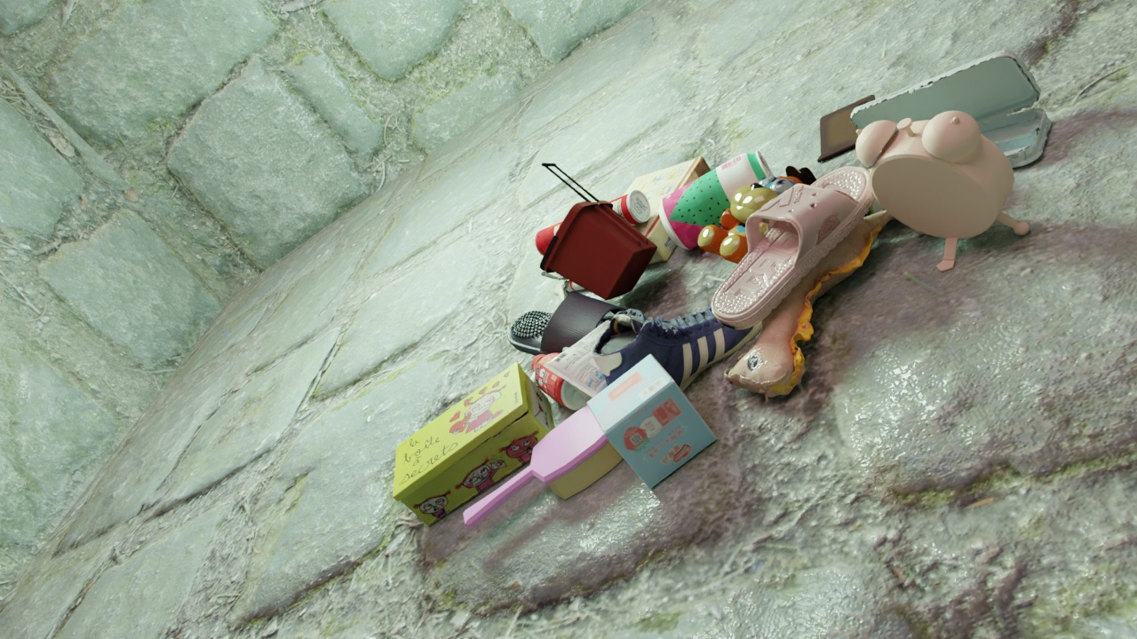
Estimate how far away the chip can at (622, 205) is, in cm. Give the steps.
Opposite edges: (535, 238), (649, 204)
Actual span across the line of sight ≈ 19.5 cm
Apparent span = √((649 - 535)² + (238 - 204)²) = 119 px
Focal length ≈ 820 px
Distance from the camera = focal length · actual span / apparent span = 820 · 19.5 / 119 = 134.4 cm
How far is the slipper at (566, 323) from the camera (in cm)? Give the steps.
Opposite edges: (513, 345), (607, 302)
Actual span across the line of sight ≈ 15.2 cm
Apparent span = √((607 - 513)² + (345 - 302)²) = 103 px
Distance from the camera = focal length · actual span / apparent span = 820 · 15.2 / 103 = 121.0 cm
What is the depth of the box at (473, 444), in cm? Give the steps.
Opposite edges: (396, 500), (545, 396)
Actual span across the line of sight ≈ 24.7 cm
Apparent span = √((545 - 396)² + (500 - 396)²) = 182 px
Distance from the camera = focal length · actual span / apparent span = 820 · 24.7 / 182 = 111.3 cm
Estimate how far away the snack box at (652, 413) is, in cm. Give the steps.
Opposite edges: (616, 379), (682, 465)
Actual span across the line of sight ≈ 11.9 cm
Apparent span = √((682 - 616)² + (465 - 379)²) = 108 px
Distance from the camera = focal length · actual span / apparent span = 820 · 11.9 / 108 = 90.4 cm
